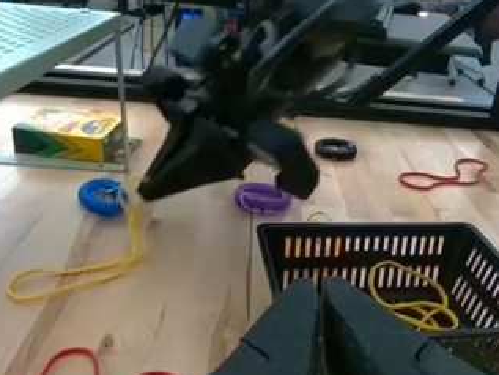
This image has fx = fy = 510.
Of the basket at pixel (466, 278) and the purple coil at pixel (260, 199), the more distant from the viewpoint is the purple coil.
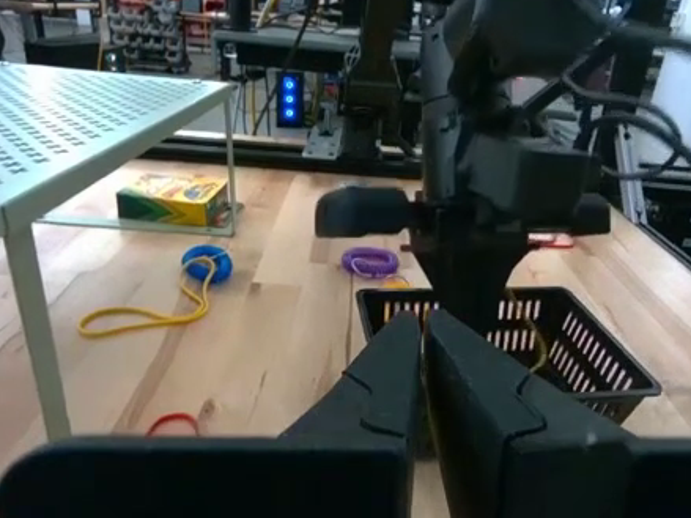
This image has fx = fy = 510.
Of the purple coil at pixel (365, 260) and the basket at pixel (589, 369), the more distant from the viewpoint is the purple coil.
